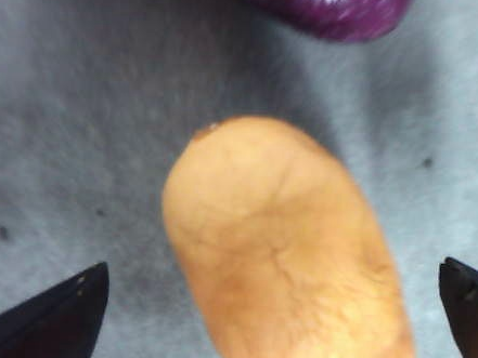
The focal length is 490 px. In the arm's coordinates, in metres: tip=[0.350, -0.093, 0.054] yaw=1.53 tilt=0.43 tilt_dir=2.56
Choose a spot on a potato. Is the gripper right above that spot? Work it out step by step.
Potato: at (287, 268)
Going straight down, the gripper lands at: (275, 276)
Error right in the picture ≈ 0.000 m
Error up in the picture ≈ 0.005 m
Picture right, in the arm's axes = (cos(yaw), sin(yaw)) = (cos(1.53), sin(1.53)) = (0.041, 0.999)
Picture up, in the arm's axes = (-sin(yaw), cos(yaw)) = (-0.999, 0.041)
Move = error right × picture right + error up × picture up = 0.000 × (0.041, 0.999) + 0.005 × (-0.999, 0.041) = (-0.005, 0.000) m
Goal = tip + move = (0.350, -0.093) + (-0.005, 0.000) = (0.345, -0.093) m
Distance to move = √((-0.005)² + 0.000²) = 0.005 m
Lined up (within 0.02 m)? 0.005 < 0.02, so yes
